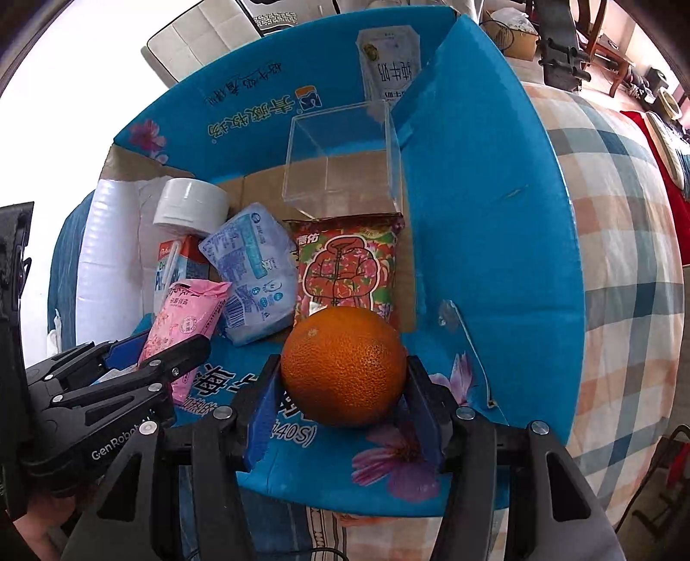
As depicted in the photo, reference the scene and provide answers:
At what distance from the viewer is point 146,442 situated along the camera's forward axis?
4.5cm

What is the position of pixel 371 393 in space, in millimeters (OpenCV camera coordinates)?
(9, 39, 87)

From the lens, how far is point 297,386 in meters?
0.10

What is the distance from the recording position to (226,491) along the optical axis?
0.04 meters

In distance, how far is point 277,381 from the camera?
0.10 m

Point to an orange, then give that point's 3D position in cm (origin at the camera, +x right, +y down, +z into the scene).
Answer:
[344, 366], at (0.0, 2.8, 8.8)

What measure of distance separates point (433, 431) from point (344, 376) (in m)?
0.04

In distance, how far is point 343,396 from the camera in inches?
3.41

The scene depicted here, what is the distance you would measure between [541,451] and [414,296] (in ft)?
0.51

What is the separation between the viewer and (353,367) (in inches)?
3.43

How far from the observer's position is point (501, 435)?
0.186 feet

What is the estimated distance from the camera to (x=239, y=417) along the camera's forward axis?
0.07 meters

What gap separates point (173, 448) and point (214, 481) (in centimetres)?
2.2

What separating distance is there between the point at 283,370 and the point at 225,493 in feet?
0.21

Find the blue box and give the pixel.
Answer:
(487, 225)

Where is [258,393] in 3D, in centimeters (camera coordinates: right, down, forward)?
(-2.8, 3.6, 7.9)
